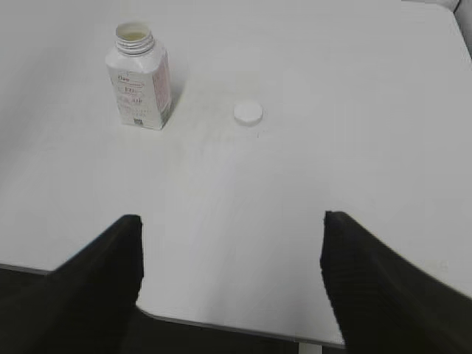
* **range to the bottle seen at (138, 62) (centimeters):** 37
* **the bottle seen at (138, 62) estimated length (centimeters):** 12
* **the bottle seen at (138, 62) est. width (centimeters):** 6
